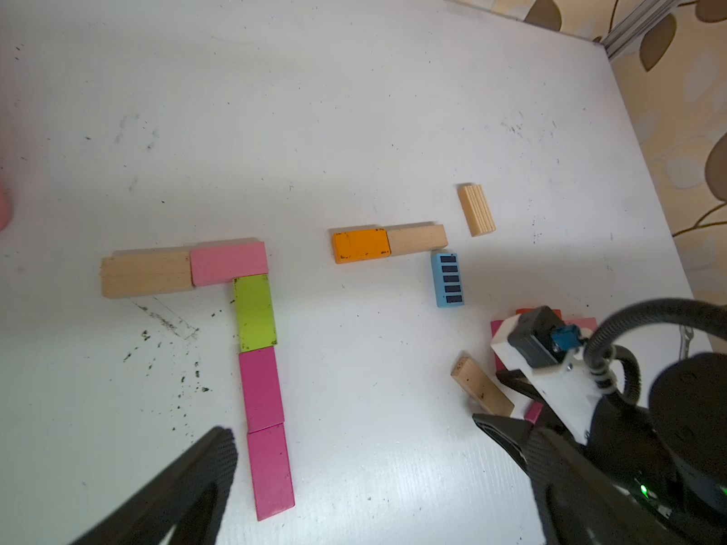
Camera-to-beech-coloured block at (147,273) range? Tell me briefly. 25.4 cm.
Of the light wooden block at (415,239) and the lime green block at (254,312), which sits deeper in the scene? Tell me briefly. The light wooden block is the farther one.
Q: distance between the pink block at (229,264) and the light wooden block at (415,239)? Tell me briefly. Around 18.7 cm.
